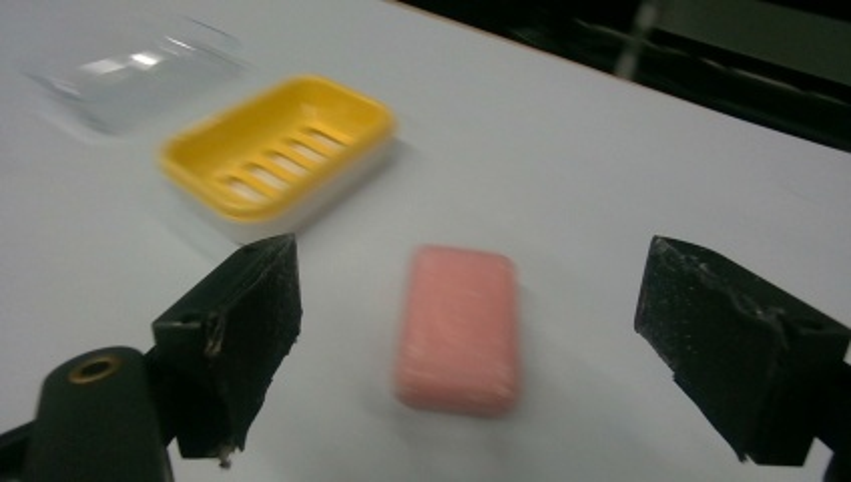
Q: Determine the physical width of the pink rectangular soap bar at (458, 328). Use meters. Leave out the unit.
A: 0.051
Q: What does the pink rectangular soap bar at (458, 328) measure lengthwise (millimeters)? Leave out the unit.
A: 75
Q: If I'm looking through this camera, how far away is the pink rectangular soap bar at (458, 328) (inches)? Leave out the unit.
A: 7.3
